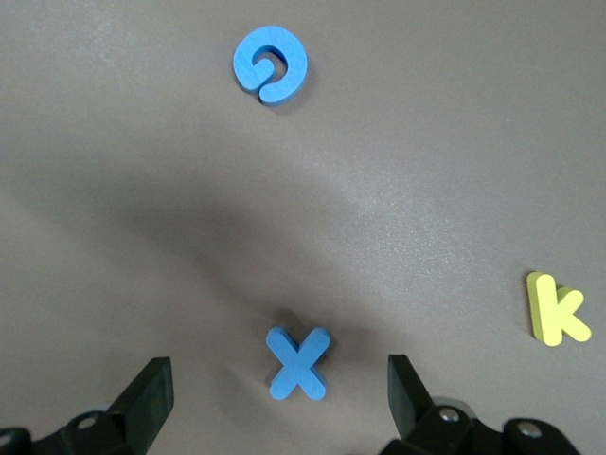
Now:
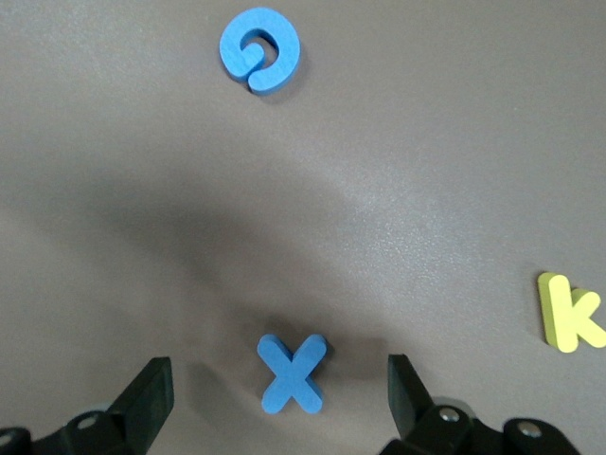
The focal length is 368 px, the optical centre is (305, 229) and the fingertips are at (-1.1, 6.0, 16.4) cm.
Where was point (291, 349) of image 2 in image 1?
[297, 341]
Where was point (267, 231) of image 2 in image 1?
[275, 232]
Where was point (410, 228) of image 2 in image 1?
[408, 230]
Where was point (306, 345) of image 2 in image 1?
[311, 337]
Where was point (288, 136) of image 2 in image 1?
[295, 144]
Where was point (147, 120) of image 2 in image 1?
[165, 129]
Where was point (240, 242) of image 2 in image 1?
[248, 240]
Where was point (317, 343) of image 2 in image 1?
[321, 336]
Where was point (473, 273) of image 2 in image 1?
[467, 272]
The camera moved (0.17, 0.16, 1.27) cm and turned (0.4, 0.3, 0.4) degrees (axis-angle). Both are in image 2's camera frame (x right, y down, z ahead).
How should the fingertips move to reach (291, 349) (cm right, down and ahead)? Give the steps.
In image 1: (297, 341)
Lens distortion: small
Corrected for the turn = (297, 341) rotated by (-0.4, -0.3, -0.4) degrees = (296, 344)
Parallax in x = 296 − 291 = 5 px, too small to triangulate
Depth by eye ≈ 15.8 cm
Right of the camera = (x − centre x) × depth / focal length = (291 − 305) × 15.8 / 368 = -0.6 cm
Down from the camera = (y − centre y) × depth / focal length = (349 − 229) × 15.8 / 368 = 5.2 cm
Offset = (right, down, depth) − fingertips = (-0.6, 5.2, 15.8) − (-1.1, 6.0, 16.4) = (0.5, -0.8, -0.6) cm
Would closing now pinch that exact spot? yes
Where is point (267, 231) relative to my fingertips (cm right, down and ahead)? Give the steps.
In image 1: (275, 232)
Lens distortion: small
Corrected for the turn = (275, 232) rotated by (-0.4, -0.3, -0.4) degrees = (273, 235)
Parallax in x = 273 − 267 = 6 px, too small to triangulate
Depth by eye ≈ 15.5 cm
Right of the camera = (x − centre x) × depth / focal length = (267 − 305) × 15.5 / 368 = -1.6 cm
Down from the camera = (y − centre y) × depth / focal length = (231 − 229) × 15.5 / 368 = 0.1 cm
Offset = (right, down, depth) − fingertips = (-1.6, 0.1, 15.5) − (-1.1, 6.0, 16.4) = (-0.5, -5.9, -0.9) cm
Would closing now pinch that exact spot? no
